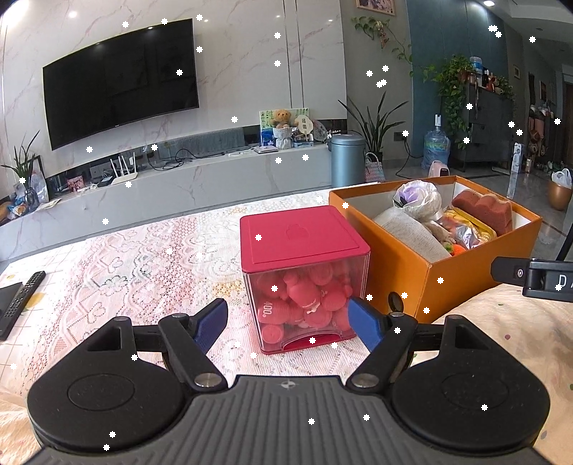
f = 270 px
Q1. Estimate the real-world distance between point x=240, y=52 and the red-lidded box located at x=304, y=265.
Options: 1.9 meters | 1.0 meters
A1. 1.9 meters

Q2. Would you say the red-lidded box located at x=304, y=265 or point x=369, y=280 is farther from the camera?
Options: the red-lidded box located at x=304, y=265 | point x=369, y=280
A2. point x=369, y=280

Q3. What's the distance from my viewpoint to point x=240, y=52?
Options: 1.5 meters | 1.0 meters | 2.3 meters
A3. 1.5 meters

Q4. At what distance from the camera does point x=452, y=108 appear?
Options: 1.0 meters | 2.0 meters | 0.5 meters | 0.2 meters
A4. 2.0 meters

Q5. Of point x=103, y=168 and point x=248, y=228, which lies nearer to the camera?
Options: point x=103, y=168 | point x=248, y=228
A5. point x=248, y=228

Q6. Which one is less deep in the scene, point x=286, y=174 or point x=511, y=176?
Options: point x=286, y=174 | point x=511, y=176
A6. point x=286, y=174

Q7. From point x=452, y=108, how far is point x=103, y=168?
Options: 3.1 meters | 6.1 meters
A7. 3.1 meters

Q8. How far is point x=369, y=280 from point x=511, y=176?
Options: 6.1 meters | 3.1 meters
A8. 3.1 meters

